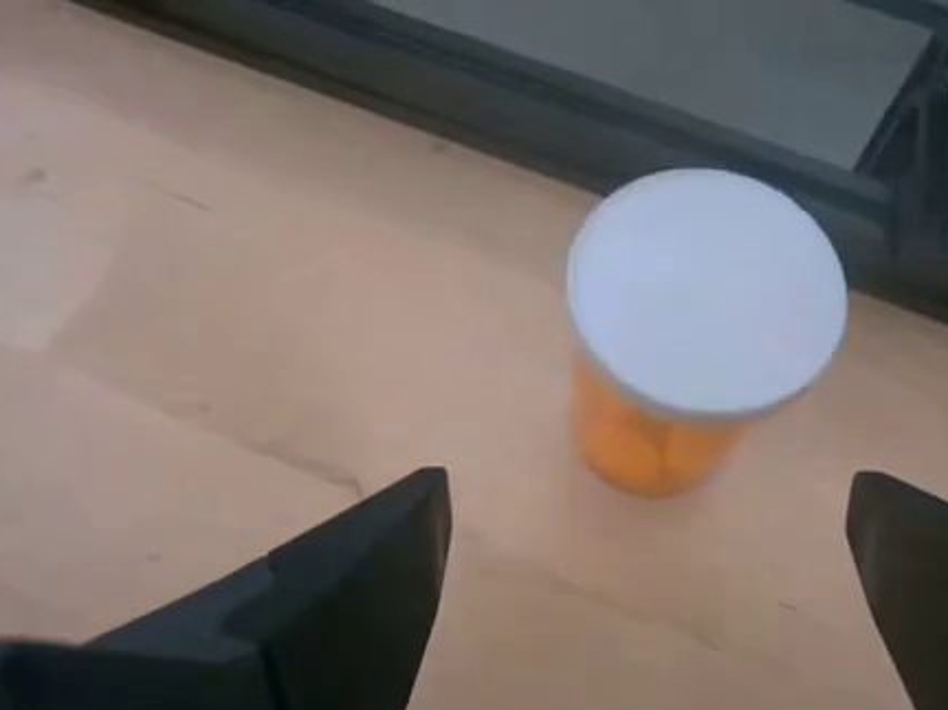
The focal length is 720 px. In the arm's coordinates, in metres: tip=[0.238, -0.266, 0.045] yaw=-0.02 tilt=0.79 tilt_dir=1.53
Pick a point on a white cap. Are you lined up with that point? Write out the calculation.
White cap: pixel (709, 297)
Going straight down, the gripper lands at: (618, 597)
Offset right in the picture ≈ 0.008 m
Offset up in the picture ≈ 0.033 m
Picture right, in the arm's axes = (cos(yaw), sin(yaw)) = (cos(-0.02), sin(-0.02)) = (1.000, -0.020)
Picture up, in the arm's axes = (-sin(yaw), cos(yaw)) = (0.020, 1.000)
Move = offset right * picture right + offset up * picture up = 0.008 * (1.000, -0.020) + 0.033 * (0.020, 1.000) = (0.009, 0.033) m
New position = tip + move = (0.238, -0.266) + (0.009, 0.033) = (0.247, -0.233) m
Length of the move = sqrt(0.009^2 + 0.033^2) = 0.034 m
Lined up (within 0.02 m)? 0.034 >= 0.02, so no
